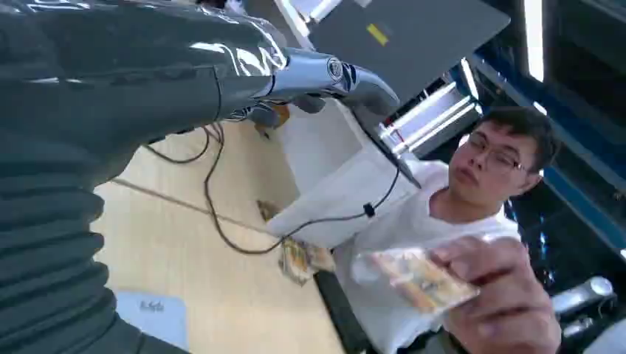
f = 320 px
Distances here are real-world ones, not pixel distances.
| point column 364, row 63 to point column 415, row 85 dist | 110 mm |
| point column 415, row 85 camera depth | 468 mm |
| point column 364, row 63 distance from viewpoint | 537 mm |
